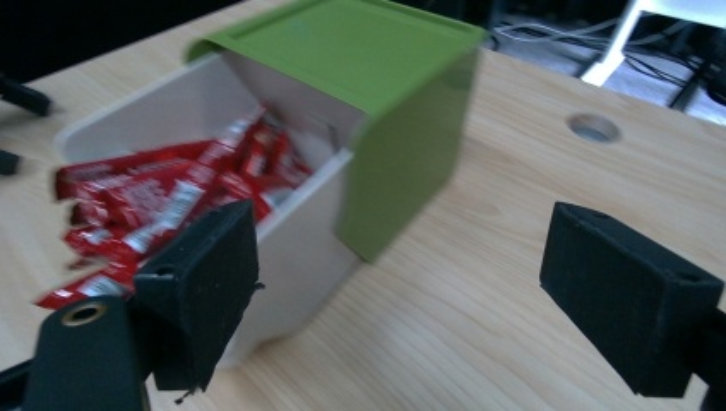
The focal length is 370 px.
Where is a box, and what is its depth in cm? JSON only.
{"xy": [358, 65], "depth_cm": 21.1}
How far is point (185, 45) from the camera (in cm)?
50.6
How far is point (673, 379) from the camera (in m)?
0.065
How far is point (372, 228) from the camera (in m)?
0.242
